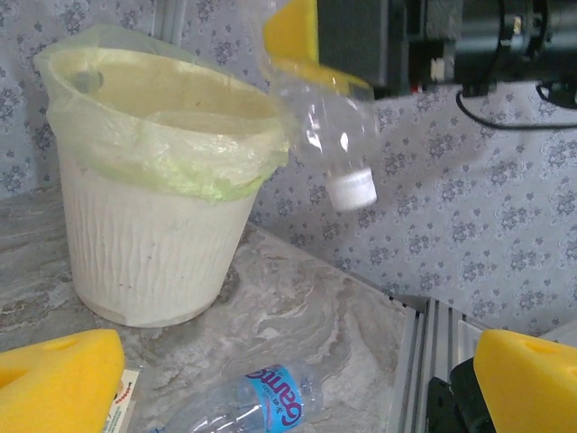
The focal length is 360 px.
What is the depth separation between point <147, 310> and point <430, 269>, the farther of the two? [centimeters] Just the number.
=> 27.1
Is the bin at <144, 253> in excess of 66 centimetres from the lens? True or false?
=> False
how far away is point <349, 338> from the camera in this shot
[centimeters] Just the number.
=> 57.9
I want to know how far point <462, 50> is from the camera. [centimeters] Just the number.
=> 19.6
